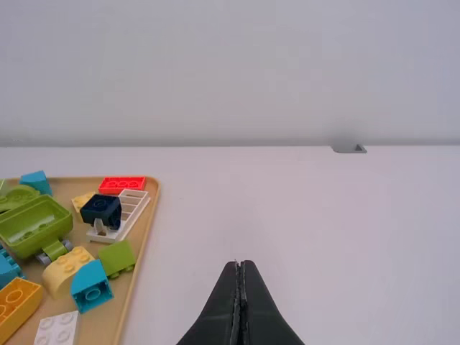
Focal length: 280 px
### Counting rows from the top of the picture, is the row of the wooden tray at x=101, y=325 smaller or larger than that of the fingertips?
Larger

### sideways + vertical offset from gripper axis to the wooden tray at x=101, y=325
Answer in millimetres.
Left: 125 millimetres; down: 166 millimetres

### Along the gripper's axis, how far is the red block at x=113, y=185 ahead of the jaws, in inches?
12.3 inches

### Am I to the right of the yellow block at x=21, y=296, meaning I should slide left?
Yes

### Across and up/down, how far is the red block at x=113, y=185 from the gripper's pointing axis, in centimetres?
Left: 19.0 centimetres; down: 13.2 centimetres

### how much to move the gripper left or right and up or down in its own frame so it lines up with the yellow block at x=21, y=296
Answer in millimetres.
Left: 198 millimetres; down: 141 millimetres

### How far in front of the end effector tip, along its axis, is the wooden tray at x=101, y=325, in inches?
4.0 inches

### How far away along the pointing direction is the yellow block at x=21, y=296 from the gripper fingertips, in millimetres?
111 millimetres

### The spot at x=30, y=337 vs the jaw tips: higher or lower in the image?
Lower

